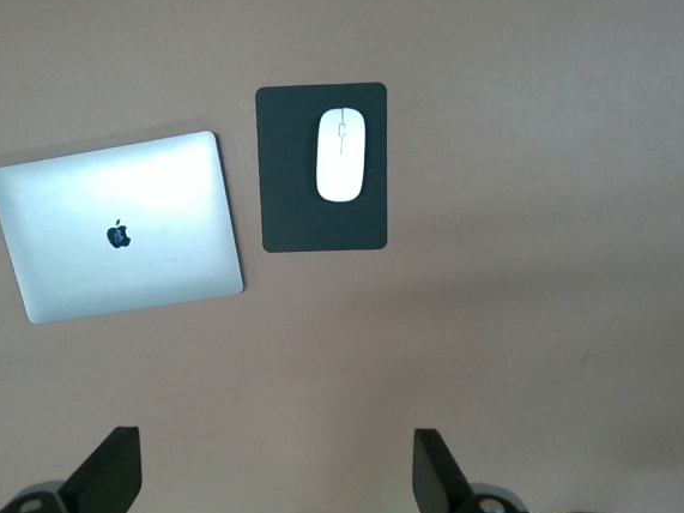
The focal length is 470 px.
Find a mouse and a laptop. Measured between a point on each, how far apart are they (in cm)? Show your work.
Mouse: pixel (343, 125), depth ≈ 56.8 cm
Laptop: pixel (119, 229), depth ≈ 61.0 cm
Gap across the image ≈ 31.7 cm
Depth gap = 61.0 - 56.8 = 4.2 cm
Straight-line distance = √(gap across the image² + depth gap²) = √(31.7² + 4.2²) = 32.0 cm
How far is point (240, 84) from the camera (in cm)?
58.0
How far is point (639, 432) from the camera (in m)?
0.662
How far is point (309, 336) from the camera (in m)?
0.643
